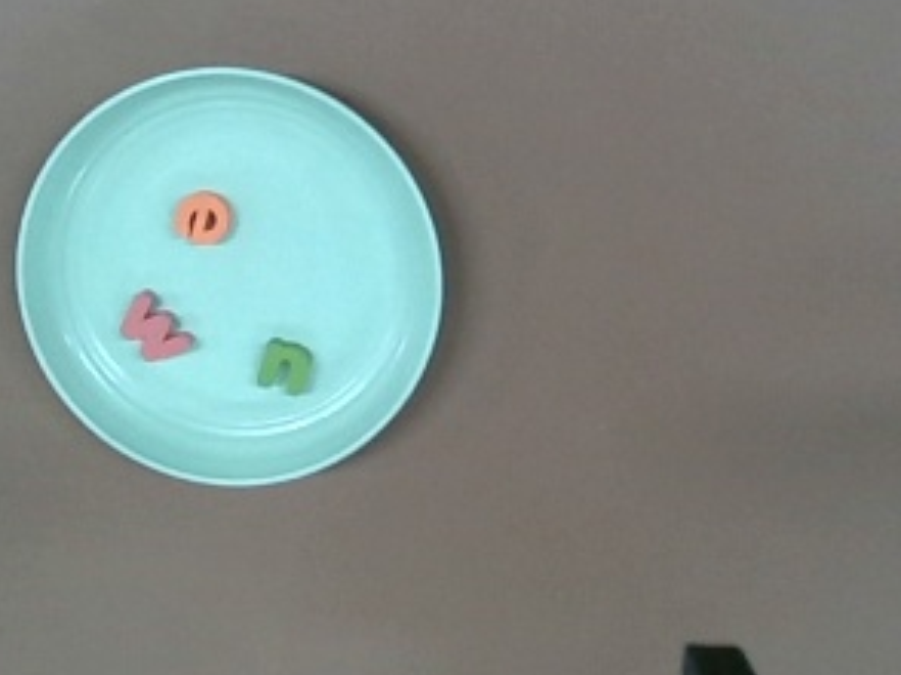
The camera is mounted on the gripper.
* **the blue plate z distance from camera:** 560 millimetres.
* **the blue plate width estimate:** 196 millimetres.
